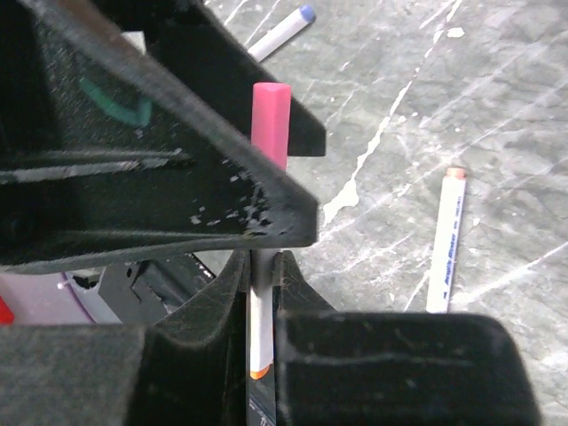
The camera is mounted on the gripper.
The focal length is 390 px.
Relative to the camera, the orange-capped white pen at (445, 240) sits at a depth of 23.9 cm.
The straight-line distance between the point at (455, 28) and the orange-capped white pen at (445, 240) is 13.2 cm.
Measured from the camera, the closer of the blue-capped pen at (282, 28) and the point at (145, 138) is the point at (145, 138).
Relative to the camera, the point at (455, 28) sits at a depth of 23.8 cm.
